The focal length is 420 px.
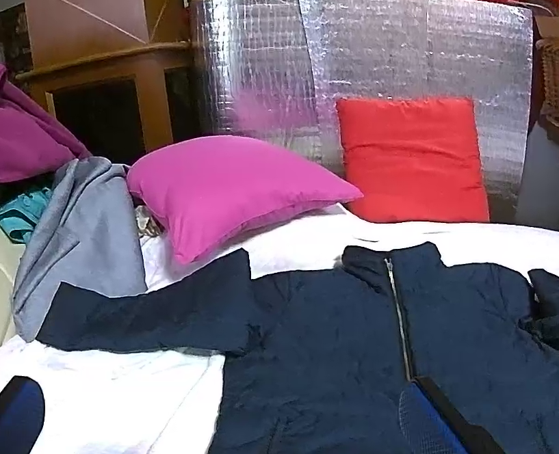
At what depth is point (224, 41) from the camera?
42.67 inches

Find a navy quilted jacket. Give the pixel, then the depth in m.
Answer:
(328, 404), 0.445 m

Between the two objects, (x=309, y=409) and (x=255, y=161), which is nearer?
(x=309, y=409)

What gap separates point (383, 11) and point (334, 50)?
0.586 ft

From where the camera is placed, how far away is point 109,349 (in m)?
0.560

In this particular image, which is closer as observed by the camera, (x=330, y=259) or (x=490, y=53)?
(x=330, y=259)

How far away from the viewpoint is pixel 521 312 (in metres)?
0.559

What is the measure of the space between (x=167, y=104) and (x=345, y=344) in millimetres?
757

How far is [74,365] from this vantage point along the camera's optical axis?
534 mm

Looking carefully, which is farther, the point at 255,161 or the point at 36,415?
the point at 255,161

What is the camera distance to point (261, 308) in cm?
61.9

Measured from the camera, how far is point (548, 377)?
1.443 ft

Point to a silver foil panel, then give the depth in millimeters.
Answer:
(363, 64), 1080 millimeters

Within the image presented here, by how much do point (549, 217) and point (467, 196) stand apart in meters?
0.465

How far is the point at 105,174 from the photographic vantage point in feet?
2.716

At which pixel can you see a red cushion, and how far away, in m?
[414,158], 1.022 m

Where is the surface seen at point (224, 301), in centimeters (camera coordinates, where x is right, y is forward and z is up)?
(-7.3, 55.8, -10.0)

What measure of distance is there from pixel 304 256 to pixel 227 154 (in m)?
0.240

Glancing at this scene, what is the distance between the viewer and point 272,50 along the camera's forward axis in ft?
3.567

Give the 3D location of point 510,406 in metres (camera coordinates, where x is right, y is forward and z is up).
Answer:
(0.281, 0.411, -0.200)

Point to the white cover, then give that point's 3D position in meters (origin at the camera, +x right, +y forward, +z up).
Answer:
(96,446), at (-0.204, 0.402, -0.252)

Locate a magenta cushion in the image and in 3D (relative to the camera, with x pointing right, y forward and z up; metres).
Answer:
[233, 190], at (-0.079, 0.727, 0.064)
